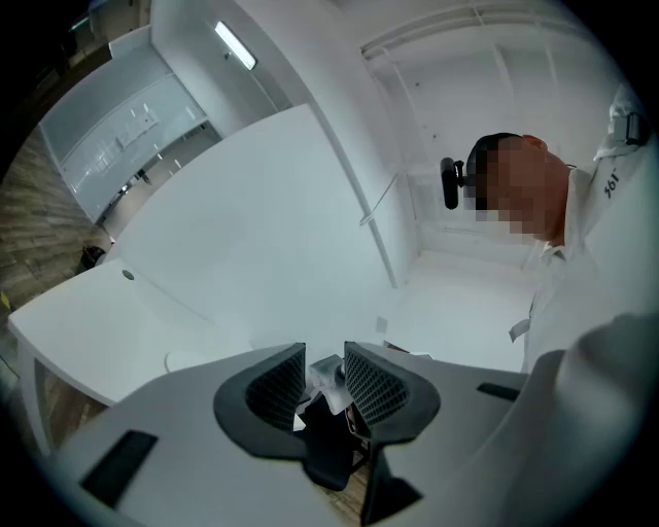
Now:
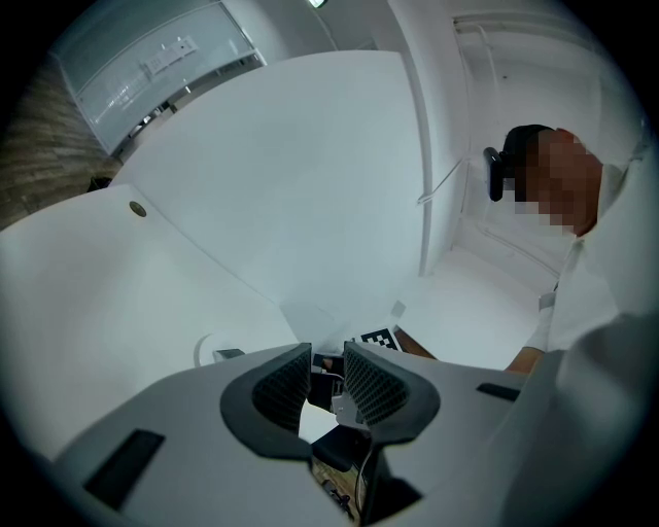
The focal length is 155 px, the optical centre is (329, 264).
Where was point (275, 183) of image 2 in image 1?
[220, 241]
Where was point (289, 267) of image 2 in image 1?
[247, 304]
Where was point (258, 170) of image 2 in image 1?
[205, 234]
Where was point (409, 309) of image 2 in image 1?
[391, 322]
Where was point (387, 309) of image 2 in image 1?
[371, 327]
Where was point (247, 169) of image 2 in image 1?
[197, 235]
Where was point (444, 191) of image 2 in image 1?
[386, 207]
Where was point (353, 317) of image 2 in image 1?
[330, 341]
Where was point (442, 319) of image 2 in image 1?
[426, 323]
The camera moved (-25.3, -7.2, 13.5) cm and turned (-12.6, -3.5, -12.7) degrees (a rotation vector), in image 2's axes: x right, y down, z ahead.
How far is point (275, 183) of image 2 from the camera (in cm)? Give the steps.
In image 1: (220, 241)
Lens distortion: too large to triangulate
Depth ~ 53.1 cm
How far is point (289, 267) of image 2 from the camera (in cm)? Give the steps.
In image 1: (247, 304)
Lens distortion: too large to triangulate
Depth ~ 75.6 cm
